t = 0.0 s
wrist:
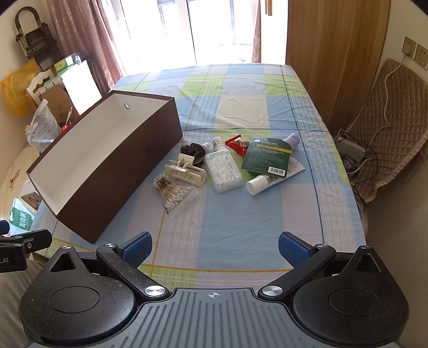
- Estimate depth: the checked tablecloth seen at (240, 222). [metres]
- About 0.354m
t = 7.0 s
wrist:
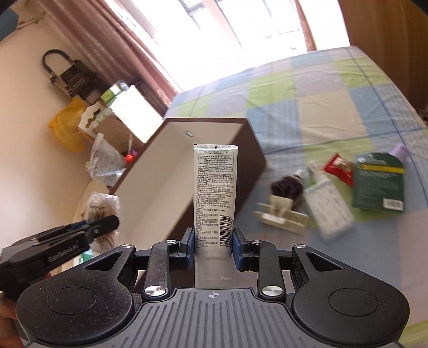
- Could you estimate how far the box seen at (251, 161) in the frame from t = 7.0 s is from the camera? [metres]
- About 0.356m
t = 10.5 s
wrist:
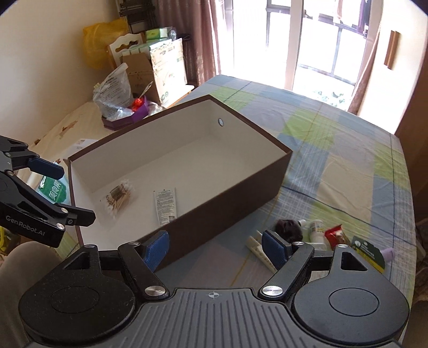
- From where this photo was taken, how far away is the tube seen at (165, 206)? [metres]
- About 0.367m
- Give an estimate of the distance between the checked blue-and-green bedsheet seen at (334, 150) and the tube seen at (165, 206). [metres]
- About 0.455m
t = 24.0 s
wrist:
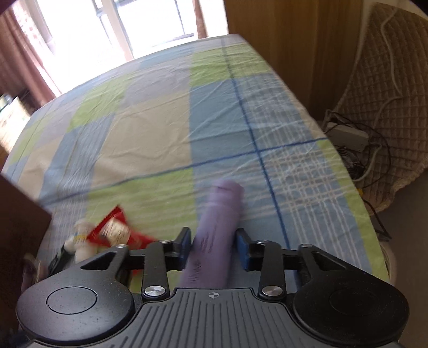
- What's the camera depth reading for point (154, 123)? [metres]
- About 0.282m
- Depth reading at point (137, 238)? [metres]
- About 0.168m
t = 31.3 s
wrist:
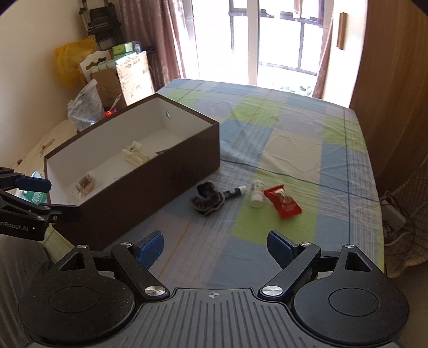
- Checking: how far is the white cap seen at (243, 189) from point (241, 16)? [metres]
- About 1.857m
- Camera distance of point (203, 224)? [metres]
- About 0.361m
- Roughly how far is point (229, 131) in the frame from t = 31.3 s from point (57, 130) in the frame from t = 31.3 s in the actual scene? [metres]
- About 1.594m
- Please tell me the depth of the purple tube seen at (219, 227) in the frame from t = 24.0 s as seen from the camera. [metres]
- About 0.132m
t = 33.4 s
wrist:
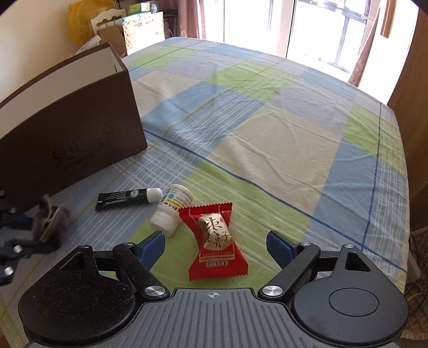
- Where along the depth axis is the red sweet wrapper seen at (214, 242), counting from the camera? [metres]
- About 0.160m
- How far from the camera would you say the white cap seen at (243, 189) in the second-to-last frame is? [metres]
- About 0.393m
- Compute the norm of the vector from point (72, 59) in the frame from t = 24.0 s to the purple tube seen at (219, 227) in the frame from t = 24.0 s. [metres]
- About 2.051m
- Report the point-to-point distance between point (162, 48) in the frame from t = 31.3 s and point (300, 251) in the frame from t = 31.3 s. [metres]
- About 1.869m
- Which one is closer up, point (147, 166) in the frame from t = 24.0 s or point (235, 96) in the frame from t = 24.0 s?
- Point (147, 166) in the frame from t = 24.0 s
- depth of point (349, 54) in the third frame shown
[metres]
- About 1.137m
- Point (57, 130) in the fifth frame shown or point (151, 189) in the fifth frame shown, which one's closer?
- Point (151, 189) in the fifth frame shown
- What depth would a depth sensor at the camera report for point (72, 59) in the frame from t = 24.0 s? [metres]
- About 1.201m
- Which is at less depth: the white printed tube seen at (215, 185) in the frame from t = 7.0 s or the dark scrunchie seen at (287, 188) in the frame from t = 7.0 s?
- The white printed tube
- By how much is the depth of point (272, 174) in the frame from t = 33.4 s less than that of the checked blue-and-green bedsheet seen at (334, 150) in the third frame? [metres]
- 0.234m
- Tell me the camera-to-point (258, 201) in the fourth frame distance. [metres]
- About 0.189m
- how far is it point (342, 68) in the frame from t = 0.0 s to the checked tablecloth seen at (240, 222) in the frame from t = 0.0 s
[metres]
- About 0.904m
